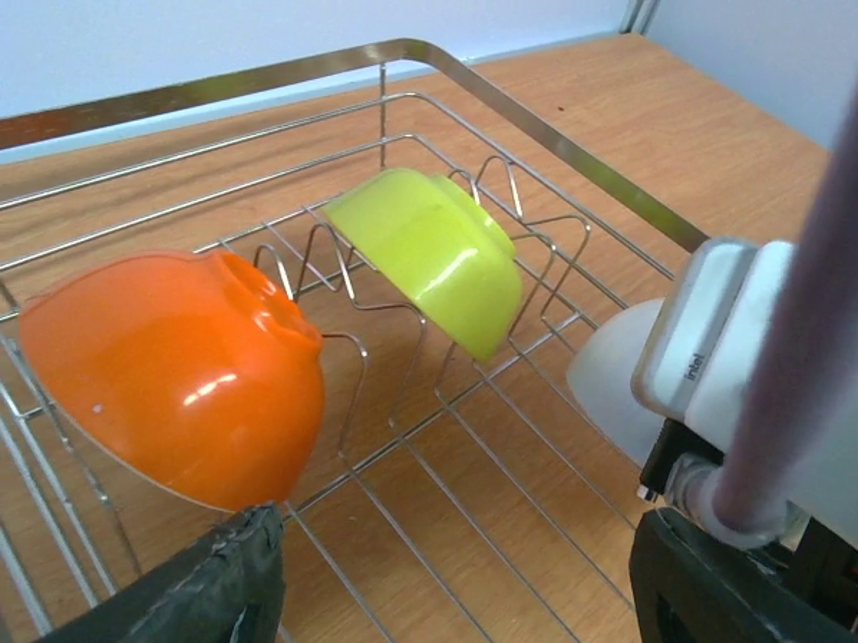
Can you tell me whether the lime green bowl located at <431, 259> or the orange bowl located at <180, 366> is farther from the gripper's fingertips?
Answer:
the lime green bowl
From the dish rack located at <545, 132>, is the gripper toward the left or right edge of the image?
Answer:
left
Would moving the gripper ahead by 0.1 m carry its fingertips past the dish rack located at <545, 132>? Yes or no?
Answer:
no
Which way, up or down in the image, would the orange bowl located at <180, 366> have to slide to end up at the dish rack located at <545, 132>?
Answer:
up
